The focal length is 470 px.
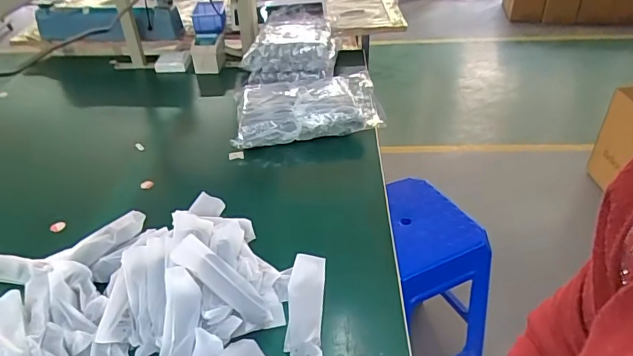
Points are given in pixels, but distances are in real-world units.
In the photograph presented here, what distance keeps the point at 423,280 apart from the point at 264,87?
57.0cm

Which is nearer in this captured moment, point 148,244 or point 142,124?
point 148,244

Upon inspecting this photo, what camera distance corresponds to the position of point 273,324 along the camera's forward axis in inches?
24.90

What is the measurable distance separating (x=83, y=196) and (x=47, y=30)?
1.505ft

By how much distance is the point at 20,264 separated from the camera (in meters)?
0.720

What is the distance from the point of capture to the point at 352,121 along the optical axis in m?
1.035

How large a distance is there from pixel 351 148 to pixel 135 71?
0.685m

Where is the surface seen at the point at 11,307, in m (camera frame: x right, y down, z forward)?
(-0.425, 0.181, 0.651)

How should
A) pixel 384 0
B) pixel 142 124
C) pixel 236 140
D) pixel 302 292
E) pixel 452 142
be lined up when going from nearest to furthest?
pixel 302 292 → pixel 236 140 → pixel 142 124 → pixel 384 0 → pixel 452 142

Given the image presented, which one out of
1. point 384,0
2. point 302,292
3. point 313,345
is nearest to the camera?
point 313,345

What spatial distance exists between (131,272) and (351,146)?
1.937 ft

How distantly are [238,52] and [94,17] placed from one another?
419 mm

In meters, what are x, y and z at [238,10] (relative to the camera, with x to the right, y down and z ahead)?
(-0.202, -0.434, 1.212)

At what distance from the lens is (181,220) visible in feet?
2.324

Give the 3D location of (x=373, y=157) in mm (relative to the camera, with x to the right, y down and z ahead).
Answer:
(136, -48, 1120)

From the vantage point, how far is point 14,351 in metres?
0.585

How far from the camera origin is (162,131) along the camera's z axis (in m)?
1.199

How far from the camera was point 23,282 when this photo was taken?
713 millimetres

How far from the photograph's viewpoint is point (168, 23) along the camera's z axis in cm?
128.9

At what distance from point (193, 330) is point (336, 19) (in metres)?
1.141

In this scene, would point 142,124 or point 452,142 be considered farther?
point 452,142

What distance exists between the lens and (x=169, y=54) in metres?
1.281

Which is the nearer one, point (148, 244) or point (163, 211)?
point (148, 244)
